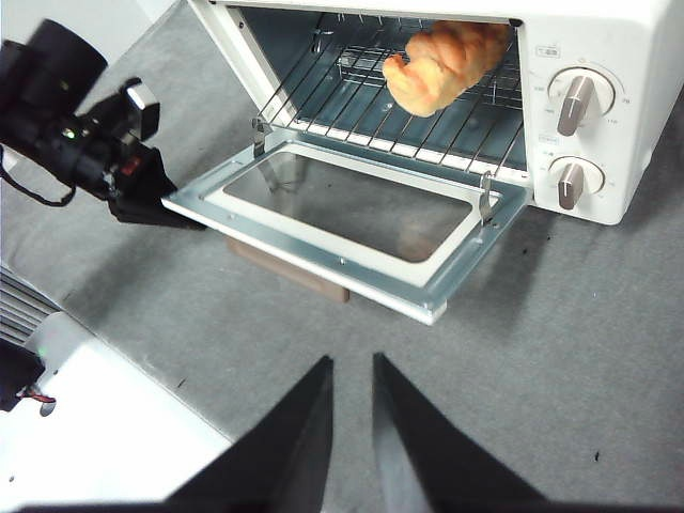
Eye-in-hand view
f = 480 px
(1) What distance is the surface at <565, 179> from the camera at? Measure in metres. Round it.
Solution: Its depth is about 0.32 m.
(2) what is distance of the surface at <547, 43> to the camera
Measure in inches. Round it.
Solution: Its depth is about 10 in.
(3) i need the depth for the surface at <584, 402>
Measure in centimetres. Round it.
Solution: The surface at <584, 402> sits about 34 cm away.
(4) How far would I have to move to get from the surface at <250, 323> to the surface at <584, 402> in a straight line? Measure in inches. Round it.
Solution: About 11 in.
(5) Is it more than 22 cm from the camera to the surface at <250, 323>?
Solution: yes
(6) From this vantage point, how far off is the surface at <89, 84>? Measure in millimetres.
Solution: I'd say 427 mm.
